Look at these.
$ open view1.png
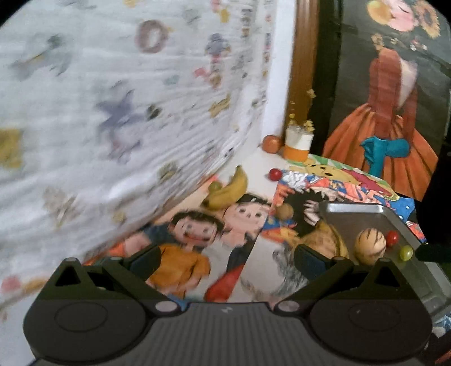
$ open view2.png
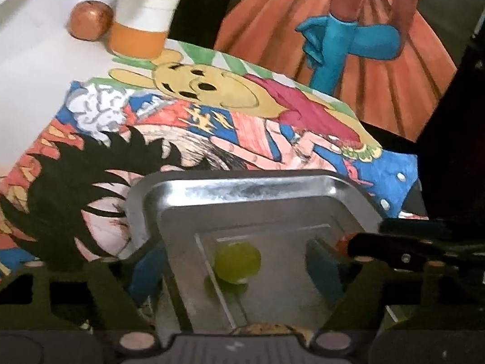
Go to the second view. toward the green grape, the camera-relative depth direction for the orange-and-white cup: closer
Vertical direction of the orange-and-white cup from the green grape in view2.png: up
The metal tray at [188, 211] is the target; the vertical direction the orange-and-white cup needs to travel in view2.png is down.
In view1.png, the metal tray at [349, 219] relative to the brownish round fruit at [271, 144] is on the right.
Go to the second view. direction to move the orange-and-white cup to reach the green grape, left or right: right
